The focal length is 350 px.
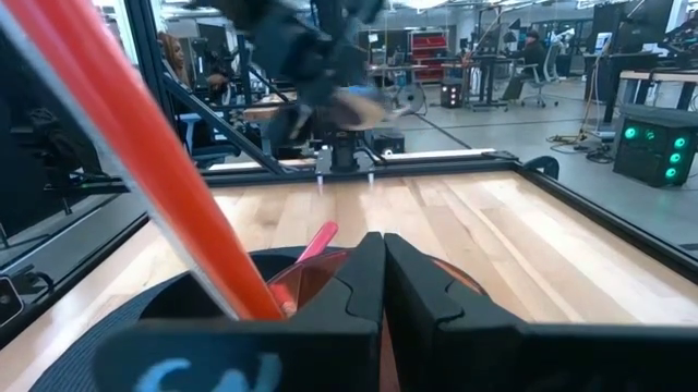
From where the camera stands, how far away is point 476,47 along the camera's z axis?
4597 millimetres

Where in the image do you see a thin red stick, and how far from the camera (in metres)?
(143, 142), 0.057 metres

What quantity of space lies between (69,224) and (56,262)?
2461 millimetres

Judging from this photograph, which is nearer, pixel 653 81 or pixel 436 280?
pixel 436 280

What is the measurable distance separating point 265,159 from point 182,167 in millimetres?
731

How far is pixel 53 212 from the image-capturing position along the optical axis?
253.0cm

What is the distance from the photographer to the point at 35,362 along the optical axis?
0.332 metres

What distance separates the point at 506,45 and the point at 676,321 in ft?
16.651

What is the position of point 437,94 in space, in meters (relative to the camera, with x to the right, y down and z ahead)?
(1.231, -1.337, 4.755)

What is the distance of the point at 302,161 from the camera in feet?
2.753

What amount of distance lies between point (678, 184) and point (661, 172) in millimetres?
170

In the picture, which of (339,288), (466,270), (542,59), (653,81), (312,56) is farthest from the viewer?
(542,59)

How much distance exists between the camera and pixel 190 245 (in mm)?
64

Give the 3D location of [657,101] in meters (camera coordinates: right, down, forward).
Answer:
(2.645, -0.776, 2.965)

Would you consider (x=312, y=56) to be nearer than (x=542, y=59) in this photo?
Yes

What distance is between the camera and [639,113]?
2.760m

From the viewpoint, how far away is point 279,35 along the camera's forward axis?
0.327 meters

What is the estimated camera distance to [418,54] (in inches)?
182.14
